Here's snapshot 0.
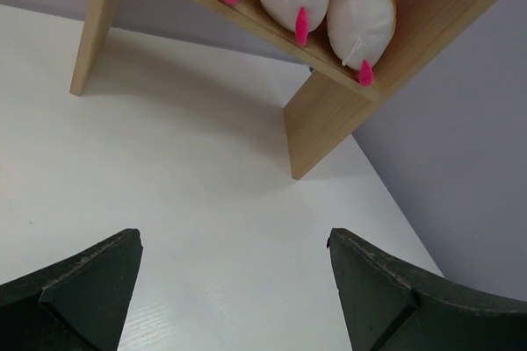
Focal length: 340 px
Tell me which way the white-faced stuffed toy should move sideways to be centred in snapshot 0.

left

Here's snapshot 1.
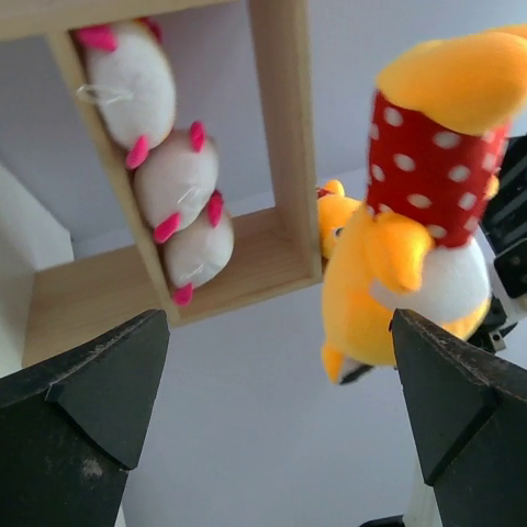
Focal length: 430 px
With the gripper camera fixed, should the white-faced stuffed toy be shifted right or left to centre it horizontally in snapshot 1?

right

